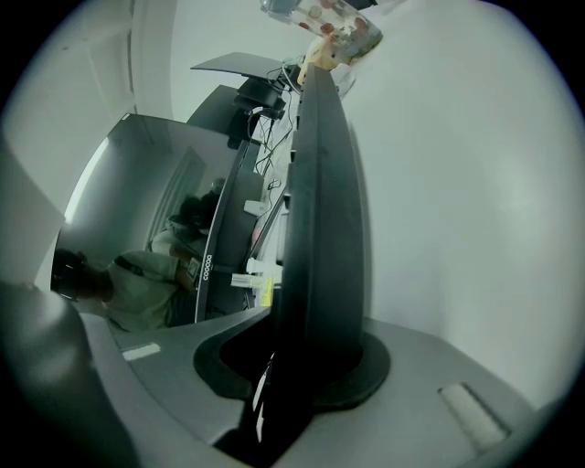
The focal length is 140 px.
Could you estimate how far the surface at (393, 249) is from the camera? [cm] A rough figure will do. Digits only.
7
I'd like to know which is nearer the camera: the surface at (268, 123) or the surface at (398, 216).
surface at (398, 216)
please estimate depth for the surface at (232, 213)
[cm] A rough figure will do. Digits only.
34
